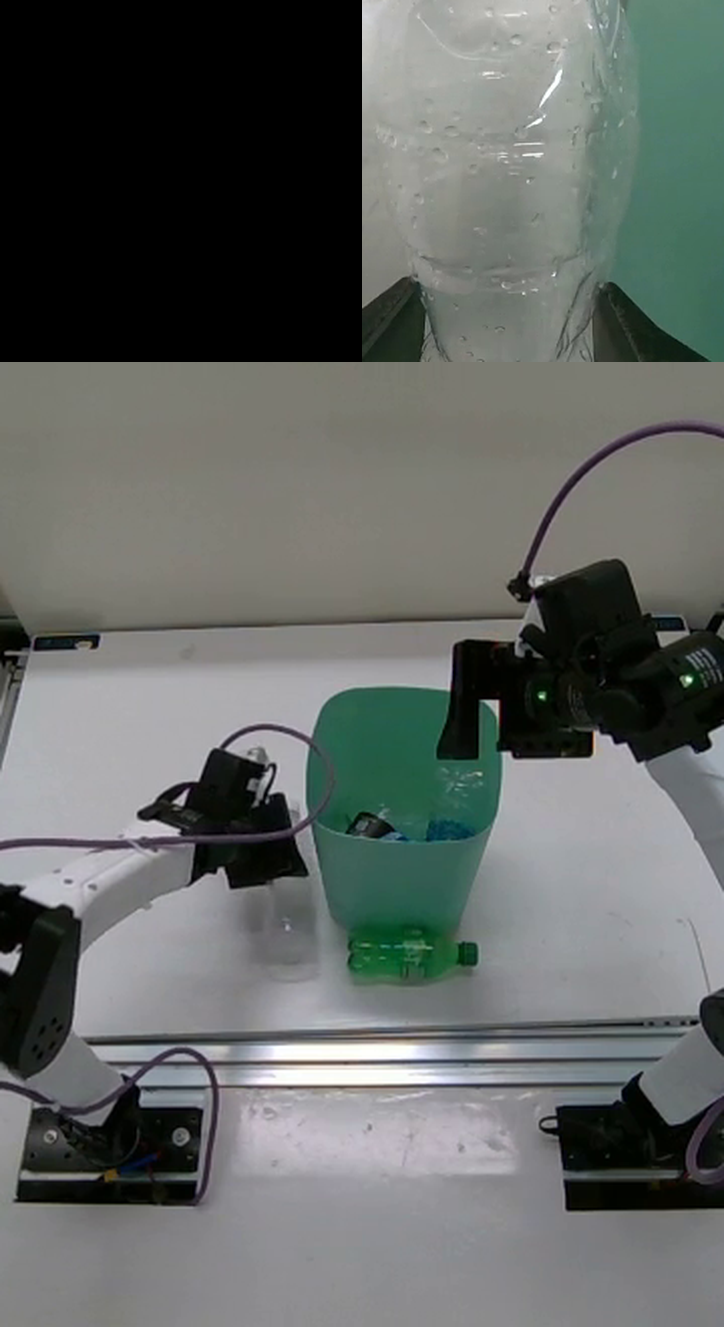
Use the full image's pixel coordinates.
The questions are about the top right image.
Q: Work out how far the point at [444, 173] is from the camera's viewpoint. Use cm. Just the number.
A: 12.9
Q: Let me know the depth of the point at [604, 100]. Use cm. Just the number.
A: 14.1
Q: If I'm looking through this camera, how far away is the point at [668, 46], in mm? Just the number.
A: 153
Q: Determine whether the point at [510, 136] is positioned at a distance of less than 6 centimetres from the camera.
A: No.
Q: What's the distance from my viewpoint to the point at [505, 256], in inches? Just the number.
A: 5.2
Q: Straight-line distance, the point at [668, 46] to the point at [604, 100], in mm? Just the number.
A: 27
